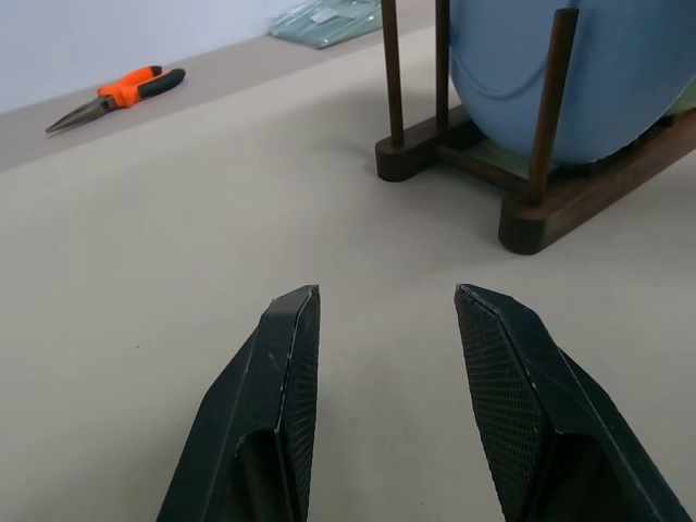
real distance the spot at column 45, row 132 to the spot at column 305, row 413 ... 49.3 cm.
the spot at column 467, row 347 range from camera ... 9.7 cm.
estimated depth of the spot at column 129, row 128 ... 40.4 cm.
